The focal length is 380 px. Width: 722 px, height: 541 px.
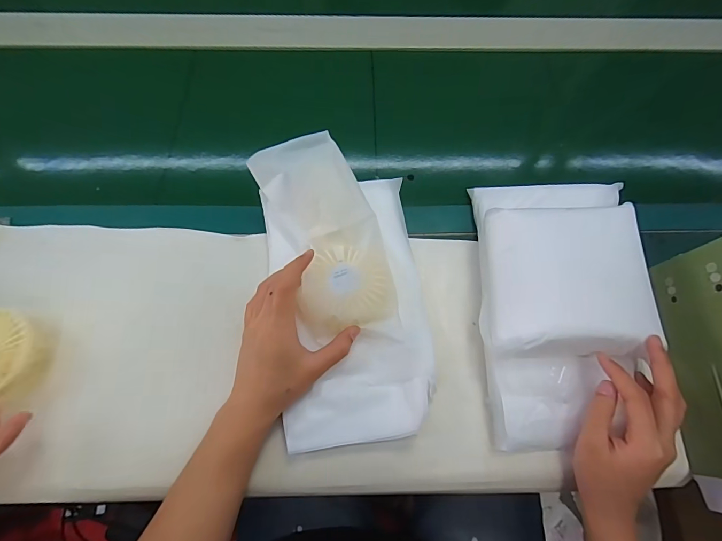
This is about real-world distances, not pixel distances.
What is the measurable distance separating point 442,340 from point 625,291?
17.5 cm

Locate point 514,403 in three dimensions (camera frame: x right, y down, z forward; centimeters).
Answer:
(14.1, 12.2, 34.1)

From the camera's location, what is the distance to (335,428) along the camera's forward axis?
0.340 meters

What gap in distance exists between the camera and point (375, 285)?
357mm

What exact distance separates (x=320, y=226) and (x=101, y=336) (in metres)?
0.272

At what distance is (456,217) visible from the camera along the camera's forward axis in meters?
0.454

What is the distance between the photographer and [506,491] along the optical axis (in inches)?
13.76

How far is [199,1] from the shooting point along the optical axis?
2.392 ft

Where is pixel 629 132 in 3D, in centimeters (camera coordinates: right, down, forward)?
(64.3, -32.9, 88.3)

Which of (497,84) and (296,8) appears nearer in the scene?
(497,84)

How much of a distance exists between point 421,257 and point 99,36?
0.756 meters

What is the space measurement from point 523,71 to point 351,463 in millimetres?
1111

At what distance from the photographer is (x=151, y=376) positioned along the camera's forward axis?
46.0 centimetres

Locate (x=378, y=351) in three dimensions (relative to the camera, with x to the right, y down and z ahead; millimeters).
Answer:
(16, 77, 353)

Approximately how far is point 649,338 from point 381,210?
0.278 meters

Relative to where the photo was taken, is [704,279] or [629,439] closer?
[629,439]

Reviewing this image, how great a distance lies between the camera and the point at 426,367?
341 millimetres

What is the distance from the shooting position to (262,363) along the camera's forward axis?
324 millimetres

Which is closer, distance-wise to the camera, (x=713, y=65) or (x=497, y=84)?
(x=713, y=65)

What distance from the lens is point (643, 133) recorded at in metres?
0.844

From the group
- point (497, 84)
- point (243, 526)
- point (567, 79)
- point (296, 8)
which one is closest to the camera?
point (243, 526)

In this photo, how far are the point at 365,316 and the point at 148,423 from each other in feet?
1.007

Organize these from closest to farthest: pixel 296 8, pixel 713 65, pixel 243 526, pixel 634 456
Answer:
pixel 634 456
pixel 243 526
pixel 713 65
pixel 296 8
